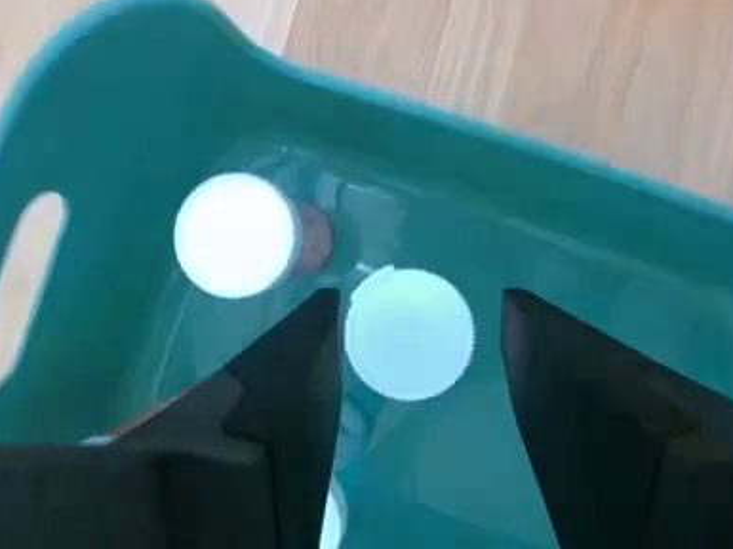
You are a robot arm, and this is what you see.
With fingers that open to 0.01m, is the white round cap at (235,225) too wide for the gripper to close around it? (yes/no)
Yes.
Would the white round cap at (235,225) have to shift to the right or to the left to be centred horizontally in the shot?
Right.
